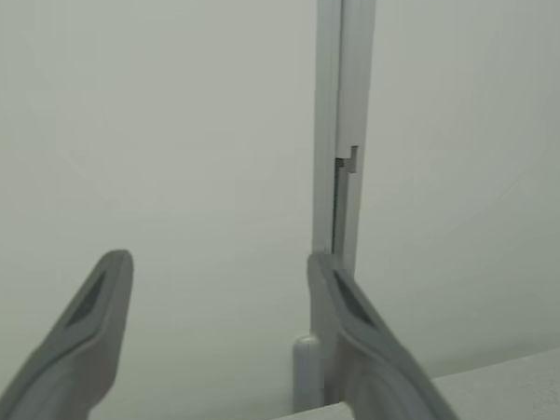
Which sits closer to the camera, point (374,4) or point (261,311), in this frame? Point (374,4).
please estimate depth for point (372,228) ~624 millimeters.
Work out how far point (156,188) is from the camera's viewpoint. ~506 millimeters.
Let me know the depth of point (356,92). ~554 millimeters.
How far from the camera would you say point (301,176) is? ~561 millimeters.
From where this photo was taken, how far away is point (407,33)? ~548 millimeters.
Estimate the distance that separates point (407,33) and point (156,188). ~339 millimeters.
